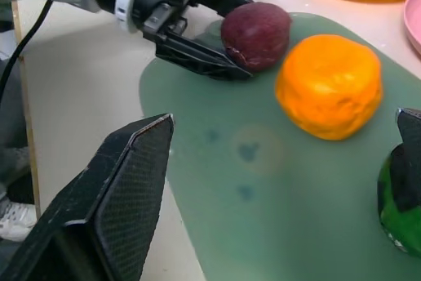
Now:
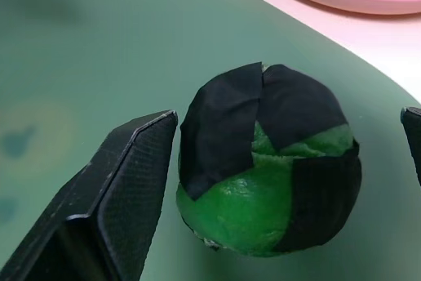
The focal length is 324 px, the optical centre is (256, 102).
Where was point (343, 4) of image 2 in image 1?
out of view
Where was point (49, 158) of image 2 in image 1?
[267, 167]
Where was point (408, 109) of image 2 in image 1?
on the gripper
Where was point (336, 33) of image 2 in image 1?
out of view
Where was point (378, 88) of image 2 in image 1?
out of view
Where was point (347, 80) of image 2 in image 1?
out of view
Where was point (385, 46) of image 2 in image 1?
out of view
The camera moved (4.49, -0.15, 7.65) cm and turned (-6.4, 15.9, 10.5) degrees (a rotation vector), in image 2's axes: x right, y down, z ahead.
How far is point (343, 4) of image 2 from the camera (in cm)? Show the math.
Match in image 1: out of view, so can't triangulate
Estimated depth: about 20.6 cm
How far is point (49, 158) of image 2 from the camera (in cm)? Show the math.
Match in image 1: (267, 167)
Lens distortion: small
Without the rotation = (267, 167) rotated by (6.4, -15.9, -10.5) degrees = (185, 136)
Shift in x = 185 - 49 = 136 px
Pixels from centre = 185 - 256 = -71 px
Depth = (focal length * move right - pixels from centre * move ahead) / shift = (324 * 4.49 - (-71) * 7.65) / 136 = (1454.76 - (-543.15)) / 136 = 1997.91 / 136 = 14.7 cm
